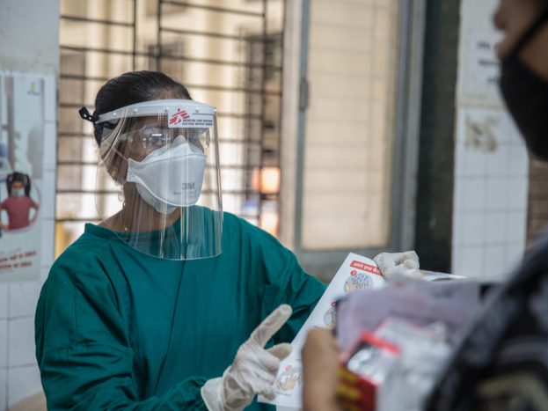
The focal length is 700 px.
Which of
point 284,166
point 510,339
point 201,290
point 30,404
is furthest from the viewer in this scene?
point 284,166

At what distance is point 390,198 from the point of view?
145 inches

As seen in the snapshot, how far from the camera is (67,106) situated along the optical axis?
278 centimetres

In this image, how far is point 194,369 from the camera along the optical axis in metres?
1.64

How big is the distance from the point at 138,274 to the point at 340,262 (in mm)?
1965

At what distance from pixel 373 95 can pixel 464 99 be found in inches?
18.6

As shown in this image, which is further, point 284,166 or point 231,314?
point 284,166

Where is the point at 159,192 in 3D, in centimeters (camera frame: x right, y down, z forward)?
(-28, -3, 169)

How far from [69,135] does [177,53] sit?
2.53 meters

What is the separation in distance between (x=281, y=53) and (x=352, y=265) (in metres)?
1.86

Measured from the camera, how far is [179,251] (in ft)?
5.56

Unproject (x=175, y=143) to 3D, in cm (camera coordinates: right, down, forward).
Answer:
(-24, -15, 172)

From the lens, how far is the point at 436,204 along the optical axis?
142 inches

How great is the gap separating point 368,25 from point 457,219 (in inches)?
43.1

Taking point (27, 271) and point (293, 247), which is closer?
point (27, 271)

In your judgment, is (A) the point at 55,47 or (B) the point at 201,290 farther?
(A) the point at 55,47

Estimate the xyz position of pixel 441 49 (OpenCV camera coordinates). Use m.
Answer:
(0.86, -0.80, 3.57)

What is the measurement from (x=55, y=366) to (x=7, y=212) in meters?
1.18

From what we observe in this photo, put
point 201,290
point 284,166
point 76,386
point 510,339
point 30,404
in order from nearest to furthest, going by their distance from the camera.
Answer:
point 510,339
point 76,386
point 201,290
point 30,404
point 284,166

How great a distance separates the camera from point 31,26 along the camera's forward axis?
2489 millimetres

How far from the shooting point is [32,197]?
2.51 meters

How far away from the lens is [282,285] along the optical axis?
1765 mm

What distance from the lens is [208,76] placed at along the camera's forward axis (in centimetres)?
640
